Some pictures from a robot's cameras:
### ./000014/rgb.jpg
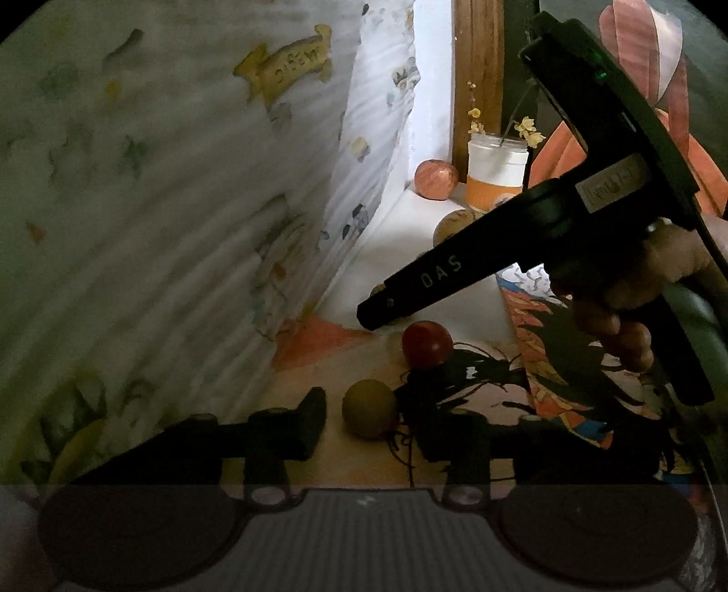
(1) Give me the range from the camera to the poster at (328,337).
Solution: Roughly 8.0 inches from the viewpoint.
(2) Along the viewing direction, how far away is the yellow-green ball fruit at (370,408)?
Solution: It's roughly 5.7 inches from the lens.
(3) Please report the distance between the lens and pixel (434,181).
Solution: It's 17.2 inches away.
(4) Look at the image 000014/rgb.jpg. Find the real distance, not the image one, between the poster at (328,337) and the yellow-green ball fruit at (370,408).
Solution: My estimate is 2.7 inches.
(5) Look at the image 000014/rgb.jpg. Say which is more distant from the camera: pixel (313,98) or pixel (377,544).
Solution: Pixel (313,98) is the farther one.
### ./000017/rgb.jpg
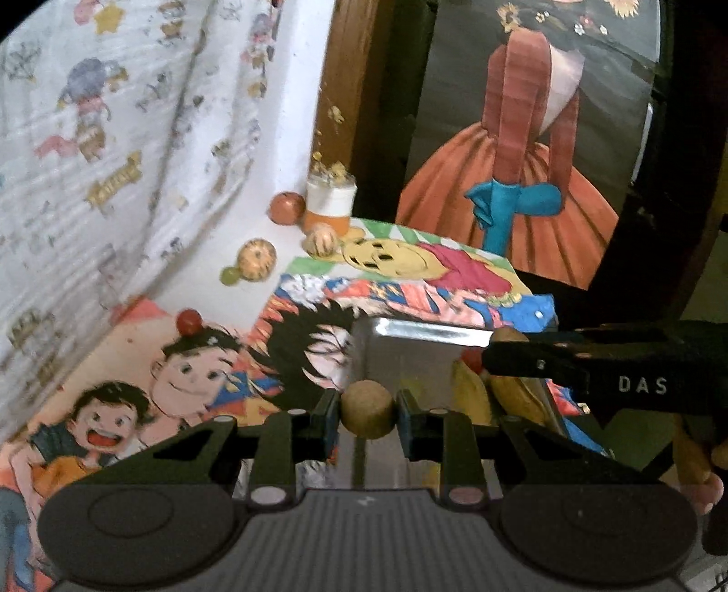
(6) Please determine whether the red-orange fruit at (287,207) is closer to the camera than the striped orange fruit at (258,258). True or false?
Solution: false
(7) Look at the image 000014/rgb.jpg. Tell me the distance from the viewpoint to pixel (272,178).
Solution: It's 4.3 inches away.
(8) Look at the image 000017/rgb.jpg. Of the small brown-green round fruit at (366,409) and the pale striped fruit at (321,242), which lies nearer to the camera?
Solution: I'd say the small brown-green round fruit.
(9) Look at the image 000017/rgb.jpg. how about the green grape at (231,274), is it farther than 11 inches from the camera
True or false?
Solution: true
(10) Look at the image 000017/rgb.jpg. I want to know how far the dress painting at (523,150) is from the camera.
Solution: About 26.8 inches.
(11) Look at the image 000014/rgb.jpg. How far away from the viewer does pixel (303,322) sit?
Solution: Its depth is about 7.0 inches.
